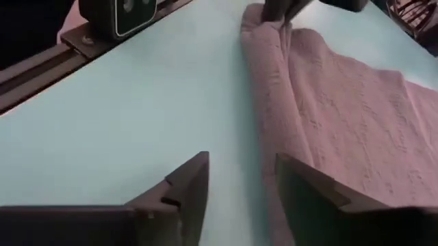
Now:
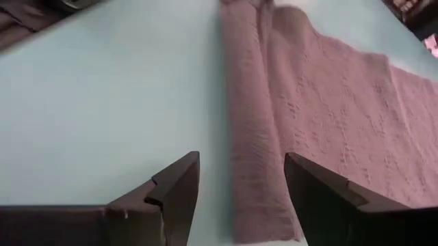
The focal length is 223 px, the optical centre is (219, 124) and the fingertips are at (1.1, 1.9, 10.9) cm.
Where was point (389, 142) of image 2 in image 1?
[410, 157]
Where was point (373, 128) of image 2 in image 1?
[393, 143]
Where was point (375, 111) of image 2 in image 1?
[393, 125]
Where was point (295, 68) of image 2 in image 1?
[314, 86]
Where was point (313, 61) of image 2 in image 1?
[330, 79]
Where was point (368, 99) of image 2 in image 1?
[386, 114]
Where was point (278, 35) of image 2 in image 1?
[296, 56]
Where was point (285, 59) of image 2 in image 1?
[304, 77]
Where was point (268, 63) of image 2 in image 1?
[291, 81]
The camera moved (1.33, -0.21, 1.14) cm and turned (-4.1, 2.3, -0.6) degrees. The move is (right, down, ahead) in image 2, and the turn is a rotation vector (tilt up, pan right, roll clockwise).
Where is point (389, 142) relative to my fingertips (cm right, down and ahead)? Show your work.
Same point in image 1: (410, 157)
Lens distortion: small
Corrected for the turn = (410, 157) rotated by (4.1, -2.3, 0.6) degrees = (393, 142)
Disparity in x = 393 - 389 = 4 px, too small to triangulate
Depth by eye ≈ 25.0 cm
Right of the camera ≈ 19.3 cm
Down from the camera ≈ 2.1 cm
From the fingertips = (right, down, depth) - fingertips = (19.3, 2.1, 25.0) - (1.1, 1.9, 10.9) = (18.2, 0.2, 14.1) cm
Would closing now pinch that exact spot? no
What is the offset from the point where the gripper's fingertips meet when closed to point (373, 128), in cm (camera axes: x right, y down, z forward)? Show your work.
Same point in image 1: (393, 143)
Lens distortion: small
Corrected for the turn = (393, 143) rotated by (4.1, -2.3, 0.6) degrees = (378, 128)
Disparity in x = 378 - 373 = 5 px, too small to triangulate
Depth by eye ≈ 24.7 cm
Right of the camera ≈ 17.2 cm
Down from the camera ≈ 0.5 cm
From the fingertips = (right, down, depth) - fingertips = (17.2, 0.5, 24.7) - (1.1, 1.9, 10.9) = (16.1, -1.4, 13.8) cm
Would closing now pinch that exact spot? no
